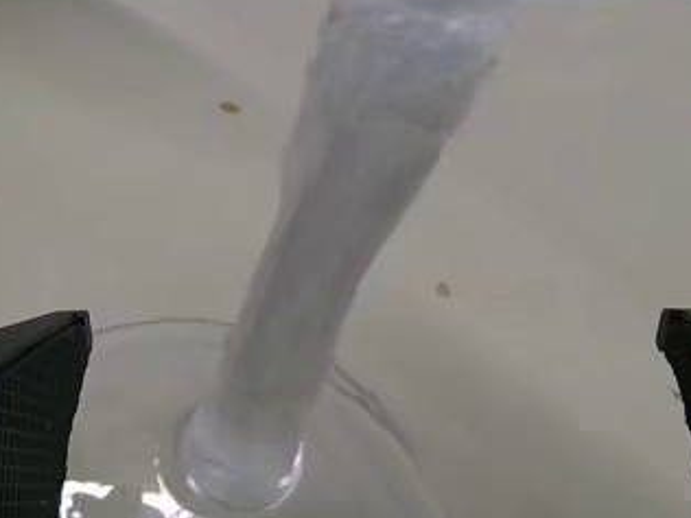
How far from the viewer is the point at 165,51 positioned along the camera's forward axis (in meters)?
0.252

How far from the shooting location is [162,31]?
263mm

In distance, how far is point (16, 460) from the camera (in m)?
0.075

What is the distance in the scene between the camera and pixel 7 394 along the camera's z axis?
7.4 centimetres

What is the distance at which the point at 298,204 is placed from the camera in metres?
0.089

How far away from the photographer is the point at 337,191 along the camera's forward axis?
0.275 feet

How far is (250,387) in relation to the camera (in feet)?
0.370

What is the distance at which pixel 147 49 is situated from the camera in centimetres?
25.1
